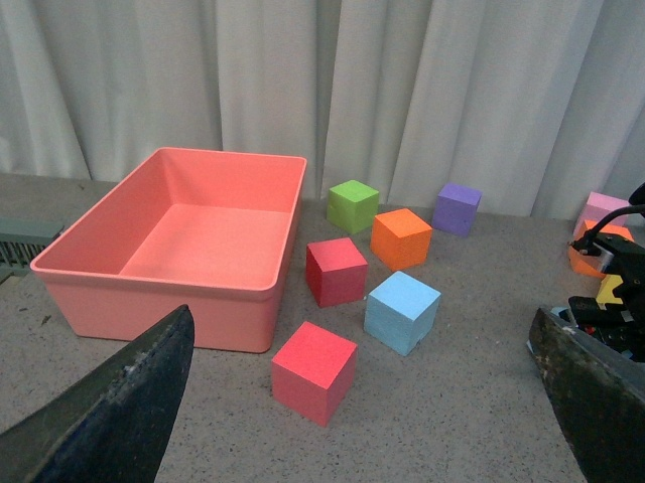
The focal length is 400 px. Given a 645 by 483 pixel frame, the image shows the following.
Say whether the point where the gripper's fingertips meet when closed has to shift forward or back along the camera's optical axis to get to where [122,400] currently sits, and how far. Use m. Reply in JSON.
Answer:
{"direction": "back", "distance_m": 0.033}

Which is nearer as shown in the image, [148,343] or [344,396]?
[148,343]

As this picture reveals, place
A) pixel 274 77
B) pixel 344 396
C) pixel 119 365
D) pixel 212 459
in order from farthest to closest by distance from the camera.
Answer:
pixel 274 77
pixel 344 396
pixel 212 459
pixel 119 365

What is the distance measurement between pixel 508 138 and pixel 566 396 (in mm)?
656

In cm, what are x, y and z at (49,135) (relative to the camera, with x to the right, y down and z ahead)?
(-49.4, -20.4, 72.3)

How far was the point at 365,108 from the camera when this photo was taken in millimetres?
645

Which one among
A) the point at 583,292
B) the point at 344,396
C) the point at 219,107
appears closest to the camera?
the point at 344,396

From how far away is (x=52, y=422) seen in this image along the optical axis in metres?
0.06

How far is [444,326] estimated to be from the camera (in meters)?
0.49

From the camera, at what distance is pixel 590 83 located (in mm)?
617

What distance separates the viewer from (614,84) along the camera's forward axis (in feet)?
1.98

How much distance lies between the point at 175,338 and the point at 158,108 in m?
0.68

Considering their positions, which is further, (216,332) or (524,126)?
(524,126)

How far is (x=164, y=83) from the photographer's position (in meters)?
0.65

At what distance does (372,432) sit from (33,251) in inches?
22.33

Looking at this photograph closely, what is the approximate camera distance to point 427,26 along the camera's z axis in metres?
0.57

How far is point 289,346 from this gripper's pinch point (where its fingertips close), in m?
0.28

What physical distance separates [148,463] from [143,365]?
22mm

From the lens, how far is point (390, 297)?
1.432 ft

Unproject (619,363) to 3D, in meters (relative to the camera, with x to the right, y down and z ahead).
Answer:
(0.058, 0.023, 0.077)

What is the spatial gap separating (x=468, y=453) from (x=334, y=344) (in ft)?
0.50

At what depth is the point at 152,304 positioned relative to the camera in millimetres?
393

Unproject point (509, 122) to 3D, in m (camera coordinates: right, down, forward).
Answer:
(0.300, -0.201, 0.640)

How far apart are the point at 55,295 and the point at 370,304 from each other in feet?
1.05

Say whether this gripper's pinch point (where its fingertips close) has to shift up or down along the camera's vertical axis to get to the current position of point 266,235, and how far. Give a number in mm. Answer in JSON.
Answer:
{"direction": "up", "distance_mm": 37}

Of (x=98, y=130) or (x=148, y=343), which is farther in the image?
(x=98, y=130)

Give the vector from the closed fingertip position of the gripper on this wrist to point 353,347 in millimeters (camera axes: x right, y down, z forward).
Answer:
(19, 74, 271)
